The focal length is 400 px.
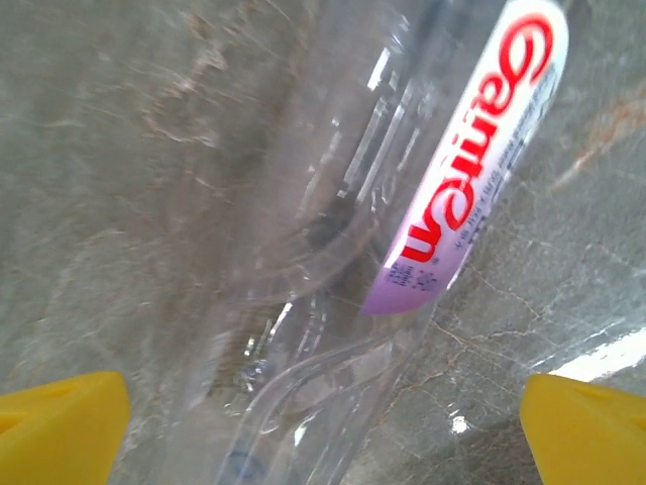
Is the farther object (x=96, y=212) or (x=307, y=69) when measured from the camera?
(x=96, y=212)

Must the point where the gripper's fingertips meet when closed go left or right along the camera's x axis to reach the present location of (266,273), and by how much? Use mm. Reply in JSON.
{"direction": "left", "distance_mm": 19}

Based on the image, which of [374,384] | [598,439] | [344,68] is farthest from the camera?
[374,384]

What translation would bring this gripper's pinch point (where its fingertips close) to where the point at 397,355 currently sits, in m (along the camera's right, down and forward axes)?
(0.027, 0.004, 0.045)

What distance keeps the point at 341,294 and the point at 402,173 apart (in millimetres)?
46

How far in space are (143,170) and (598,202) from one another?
0.148 metres

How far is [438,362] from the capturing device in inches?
5.38

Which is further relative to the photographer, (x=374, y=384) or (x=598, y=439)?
(x=374, y=384)

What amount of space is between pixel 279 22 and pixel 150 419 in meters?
0.160

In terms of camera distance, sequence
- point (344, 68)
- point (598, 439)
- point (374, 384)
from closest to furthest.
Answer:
point (598, 439) → point (344, 68) → point (374, 384)

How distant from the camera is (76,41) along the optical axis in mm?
136

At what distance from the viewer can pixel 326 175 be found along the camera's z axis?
13.0cm

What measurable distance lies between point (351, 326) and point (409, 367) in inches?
0.97

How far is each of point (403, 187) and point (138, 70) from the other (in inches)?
3.84

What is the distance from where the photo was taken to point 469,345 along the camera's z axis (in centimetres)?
13.3

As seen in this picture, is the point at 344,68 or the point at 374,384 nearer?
the point at 344,68

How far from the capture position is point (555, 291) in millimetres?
125

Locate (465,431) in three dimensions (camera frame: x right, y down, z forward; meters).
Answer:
(0.053, 0.067, 0.140)

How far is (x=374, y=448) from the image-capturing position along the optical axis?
0.149 meters

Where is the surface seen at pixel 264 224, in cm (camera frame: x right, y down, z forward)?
(-1.8, -0.6, 13.7)

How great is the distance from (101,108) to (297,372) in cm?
11.8

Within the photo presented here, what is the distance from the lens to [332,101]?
12.5cm

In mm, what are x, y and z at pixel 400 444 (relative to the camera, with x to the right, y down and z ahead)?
(30, 74, 146)

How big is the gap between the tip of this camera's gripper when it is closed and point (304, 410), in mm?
64

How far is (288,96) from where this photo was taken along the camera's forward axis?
0.416 feet

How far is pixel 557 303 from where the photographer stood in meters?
0.125

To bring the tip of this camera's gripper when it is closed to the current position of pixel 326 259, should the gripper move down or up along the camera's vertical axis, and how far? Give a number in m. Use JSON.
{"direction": "up", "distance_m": 0.029}
